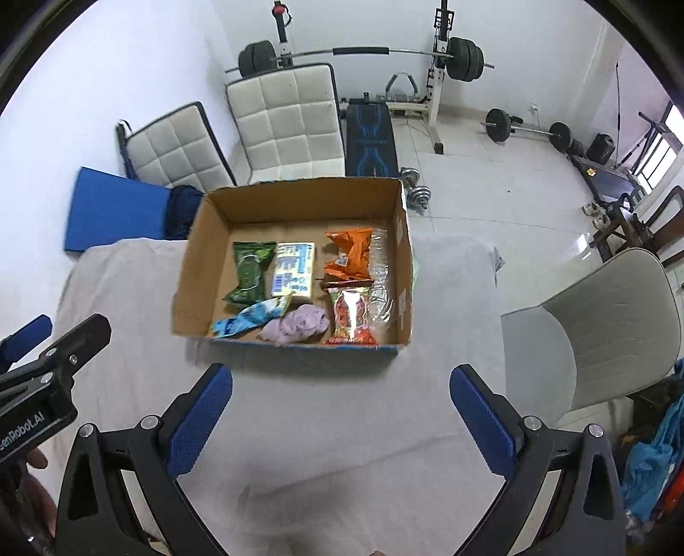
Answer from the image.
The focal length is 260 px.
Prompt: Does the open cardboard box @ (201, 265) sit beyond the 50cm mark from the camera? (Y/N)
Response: N

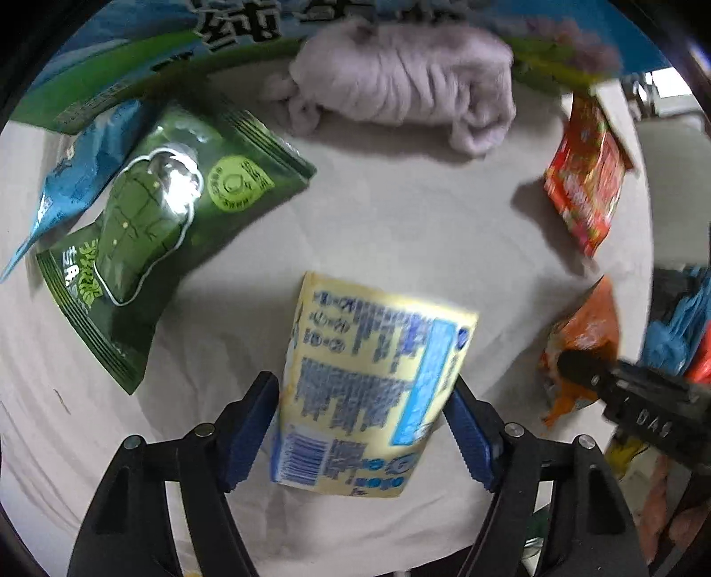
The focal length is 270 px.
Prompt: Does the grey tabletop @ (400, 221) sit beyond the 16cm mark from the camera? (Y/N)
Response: N

